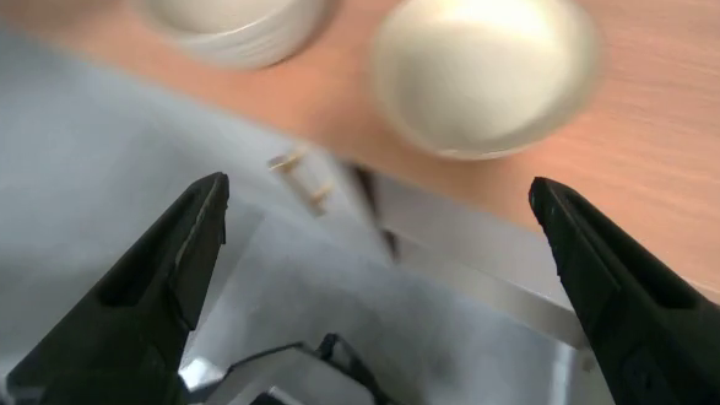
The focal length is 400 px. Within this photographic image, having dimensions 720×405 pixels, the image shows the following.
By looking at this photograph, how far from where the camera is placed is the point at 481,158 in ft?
0.792

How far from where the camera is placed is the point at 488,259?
0.569 meters

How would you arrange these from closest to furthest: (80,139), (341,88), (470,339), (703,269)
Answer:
(703,269), (341,88), (80,139), (470,339)

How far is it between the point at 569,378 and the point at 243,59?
889 mm

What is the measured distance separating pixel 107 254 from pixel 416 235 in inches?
21.04

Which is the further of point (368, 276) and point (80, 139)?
point (368, 276)

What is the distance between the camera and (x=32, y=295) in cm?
60.7

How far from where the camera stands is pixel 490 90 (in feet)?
0.864

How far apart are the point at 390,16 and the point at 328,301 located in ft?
2.714

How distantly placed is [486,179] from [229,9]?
9.77 inches

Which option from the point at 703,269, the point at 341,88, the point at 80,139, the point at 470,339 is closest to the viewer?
the point at 703,269

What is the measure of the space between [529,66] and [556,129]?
0.052 meters

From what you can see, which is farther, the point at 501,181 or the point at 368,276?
the point at 368,276

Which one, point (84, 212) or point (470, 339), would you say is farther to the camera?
point (470, 339)

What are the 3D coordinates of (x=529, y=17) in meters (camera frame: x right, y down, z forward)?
(0.110, -0.121, 0.261)

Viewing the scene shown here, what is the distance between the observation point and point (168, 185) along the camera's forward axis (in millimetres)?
719

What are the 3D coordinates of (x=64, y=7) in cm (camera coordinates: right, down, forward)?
(-28.8, -19.0, 38.0)

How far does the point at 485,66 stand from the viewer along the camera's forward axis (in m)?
0.268

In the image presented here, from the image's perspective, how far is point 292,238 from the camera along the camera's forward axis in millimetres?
1068

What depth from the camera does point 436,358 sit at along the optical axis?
0.907 meters

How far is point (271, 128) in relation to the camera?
0.286m

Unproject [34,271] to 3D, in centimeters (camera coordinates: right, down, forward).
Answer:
(-48.8, 10.4, 59.0)

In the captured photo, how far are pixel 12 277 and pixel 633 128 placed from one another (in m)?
0.756
